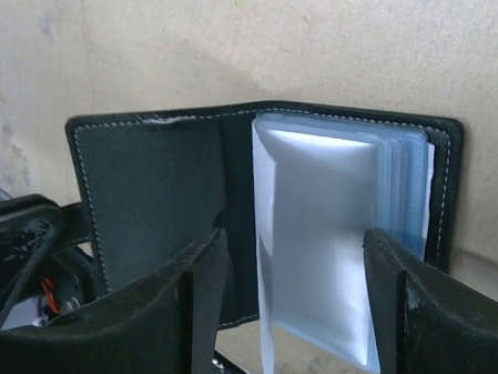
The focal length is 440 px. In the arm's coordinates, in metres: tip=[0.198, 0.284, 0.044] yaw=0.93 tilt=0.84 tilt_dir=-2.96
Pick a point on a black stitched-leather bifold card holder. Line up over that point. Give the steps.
Black stitched-leather bifold card holder: pixel (295, 179)
Spot straight below the gripper: (328, 219)
Offset right in the picture ≈ -0.013 m
Offset up in the picture ≈ 0.014 m
Picture right, in the arm's axes = (cos(yaw), sin(yaw)) = (cos(0.93), sin(0.93)) = (0.598, 0.802)
Picture up, in the arm's axes = (-sin(yaw), cos(yaw)) = (-0.802, 0.598)
Move = offset right · picture right + offset up · picture up = -0.013 · (0.598, 0.802) + 0.014 · (-0.802, 0.598) = (-0.019, -0.002) m
Target = tip + move = (0.198, 0.284) + (-0.019, -0.002) = (0.179, 0.282) m
Length of the move = √((-0.019)² + (-0.002)²) = 0.019 m
Already lined up (within 0.02 m)? 0.019 < 0.02, so yes
